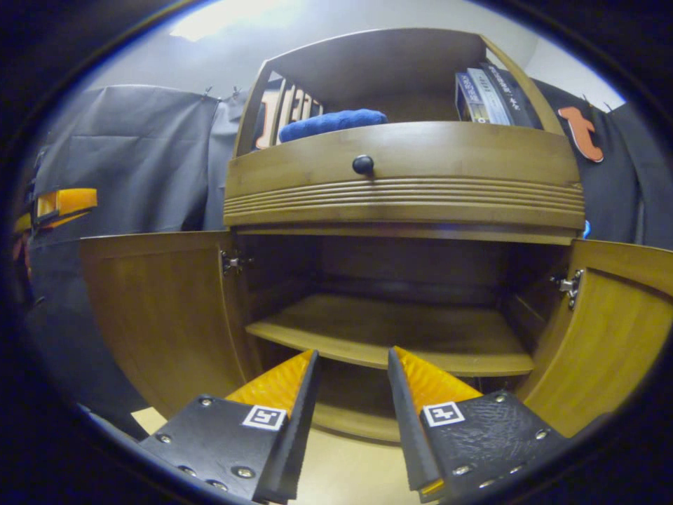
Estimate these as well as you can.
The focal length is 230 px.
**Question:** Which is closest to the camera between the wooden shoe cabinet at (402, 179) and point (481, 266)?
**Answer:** wooden shoe cabinet at (402, 179)

